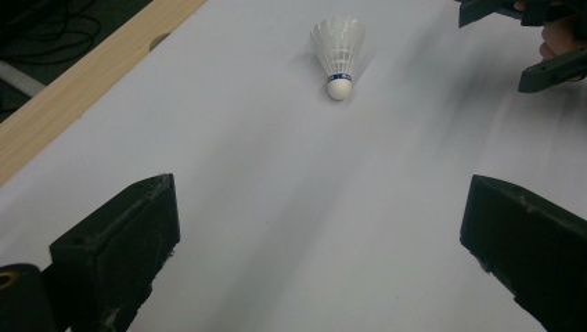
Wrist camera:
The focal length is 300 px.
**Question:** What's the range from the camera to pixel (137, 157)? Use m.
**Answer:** 0.315 m

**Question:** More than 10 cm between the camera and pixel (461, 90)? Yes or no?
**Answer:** Yes

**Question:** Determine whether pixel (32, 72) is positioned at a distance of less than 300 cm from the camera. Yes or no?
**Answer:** Yes

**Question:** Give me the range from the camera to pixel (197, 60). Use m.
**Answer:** 0.374 m

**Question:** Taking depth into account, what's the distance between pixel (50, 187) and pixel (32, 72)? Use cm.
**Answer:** 138.3 cm

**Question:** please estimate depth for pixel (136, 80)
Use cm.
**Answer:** 36.4 cm

